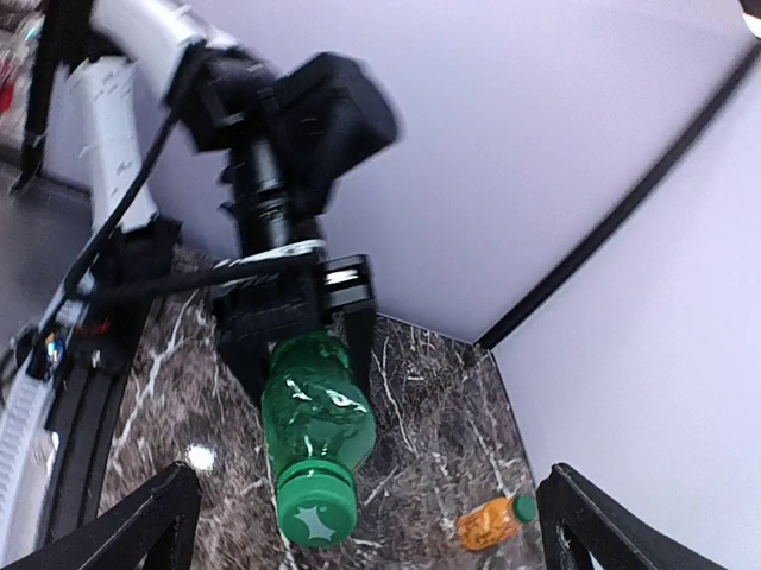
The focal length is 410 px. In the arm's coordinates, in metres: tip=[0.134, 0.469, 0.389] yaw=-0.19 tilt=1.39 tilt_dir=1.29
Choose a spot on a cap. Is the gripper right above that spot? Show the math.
Cap: at (315, 492)
Going straight down, the gripper lands at: (297, 545)
Offset right in the picture ≈ 0.000 m
Offset up in the picture ≈ 0.016 m
Picture right, in the arm's axes = (cos(yaw), sin(yaw)) = (cos(-0.19), sin(-0.19)) = (0.982, -0.189)
Picture up, in the arm's axes = (-sin(yaw), cos(yaw)) = (0.189, 0.982)
Move = offset right × picture right + offset up × picture up = 0.000 × (0.982, -0.189) + 0.016 × (0.189, 0.982) = (0.003, 0.016) m
Goal = tip + move = (0.134, 0.469) + (0.003, 0.016) = (0.137, 0.485) m
Distance to move = √(0.003² + 0.016²) = 0.016 m
Lined up (within 0.02 m)? 0.016 < 0.02, so yes
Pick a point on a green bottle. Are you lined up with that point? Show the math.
Green bottle: at (315, 410)
Going straight down, the gripper lands at: (297, 545)
Offset right in the picture ≈ 0.001 m
Offset up in the picture ≈ 0.062 m
Picture right, in the arm's axes = (cos(yaw), sin(yaw)) = (cos(-0.19), sin(-0.19)) = (0.982, -0.189)
Picture up, in the arm's axes = (-sin(yaw), cos(yaw)) = (0.189, 0.982)
Move = offset right × picture right + offset up × picture up = 0.001 × (0.982, -0.189) + 0.062 × (0.189, 0.982) = (0.013, 0.061) m
Goal = tip + move = (0.134, 0.469) + (0.013, 0.061) = (0.147, 0.530) m
Distance to move = √(0.013² + 0.061²) = 0.062 m
Lined up (within 0.02 m)? 0.062 ≥ 0.02, so no
